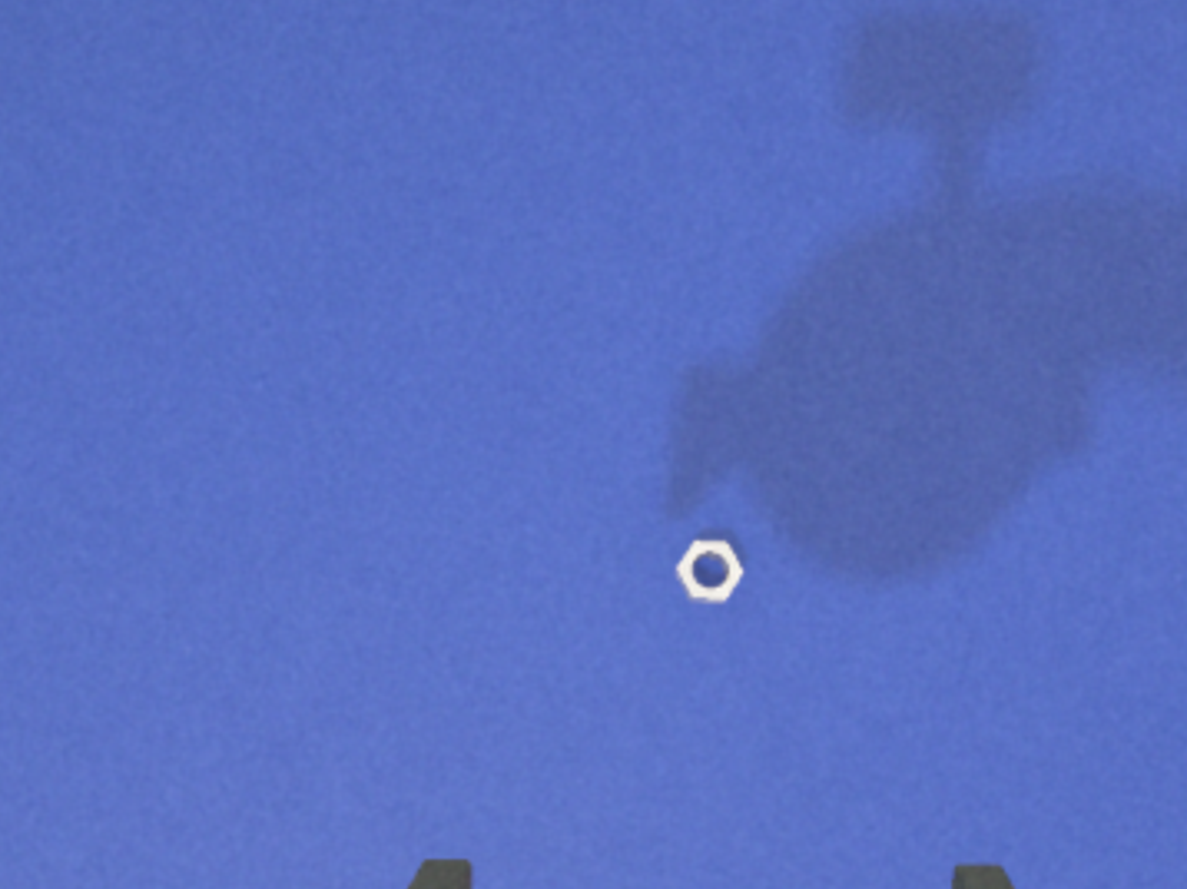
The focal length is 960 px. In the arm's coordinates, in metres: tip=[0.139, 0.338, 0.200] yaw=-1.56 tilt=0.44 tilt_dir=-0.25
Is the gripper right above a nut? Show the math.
Nut: pixel (717, 555)
Where the gripper would land: (654, 832)
Error right in the picture ≈ 0.016 m
Error up in the picture ≈ 0.077 m
Picture right, in the arm's axes = (cos(yaw), sin(yaw)) = (cos(-1.56), sin(-1.56)) = (0.011, -1.000)
Picture up, in the arm's axes = (-sin(yaw), cos(yaw)) = (1.000, 0.011)
Move = error right × picture right + error up × picture up = 0.016 × (0.011, -1.000) + 0.077 × (1.000, 0.011) = (0.077, -0.015) m
New position = tip + move = (0.139, 0.338) + (0.077, -0.015) = (0.216, 0.323) m
Distance to move = √(0.077² + (-0.015)²) = 0.078 m
Lined up (within 0.02 m)? 0.078 ≥ 0.02, so no
